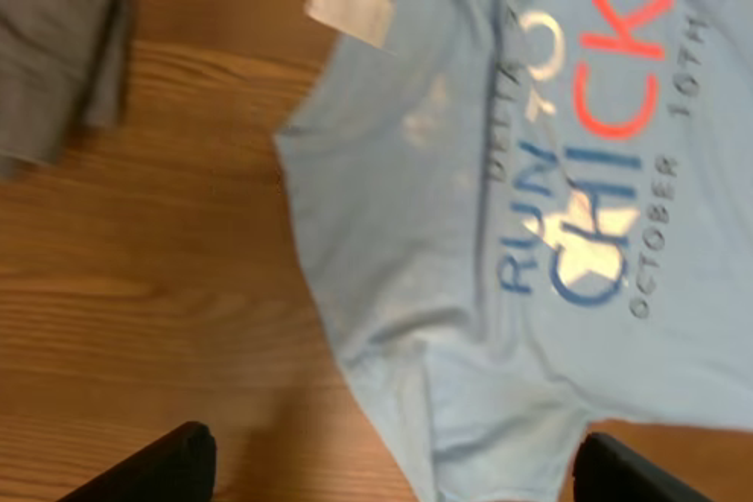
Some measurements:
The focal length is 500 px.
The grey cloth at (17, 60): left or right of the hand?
left

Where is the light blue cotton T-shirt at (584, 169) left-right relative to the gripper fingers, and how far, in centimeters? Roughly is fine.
13 right

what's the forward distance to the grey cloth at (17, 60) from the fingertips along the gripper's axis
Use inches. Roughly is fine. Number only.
8

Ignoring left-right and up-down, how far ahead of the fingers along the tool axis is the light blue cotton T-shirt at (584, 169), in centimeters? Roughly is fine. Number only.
27

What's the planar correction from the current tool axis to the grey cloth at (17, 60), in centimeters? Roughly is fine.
19 left; 6 up

